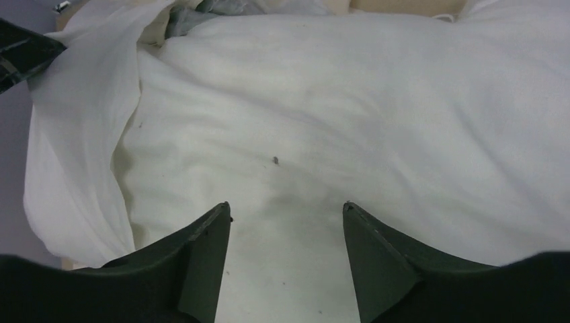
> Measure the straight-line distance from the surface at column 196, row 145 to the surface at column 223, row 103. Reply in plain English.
Just about 38 mm.
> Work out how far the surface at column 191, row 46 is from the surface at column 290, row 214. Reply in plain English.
Close to 156 mm.
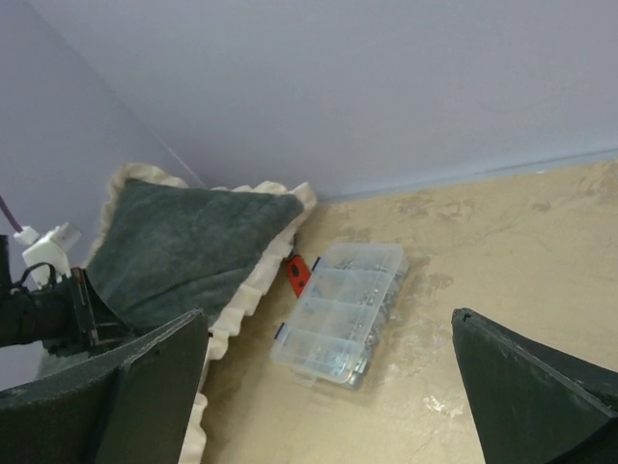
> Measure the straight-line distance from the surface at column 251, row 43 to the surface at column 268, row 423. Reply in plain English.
Just about 548 mm.
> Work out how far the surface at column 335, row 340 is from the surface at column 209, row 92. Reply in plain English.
Close to 500 mm.
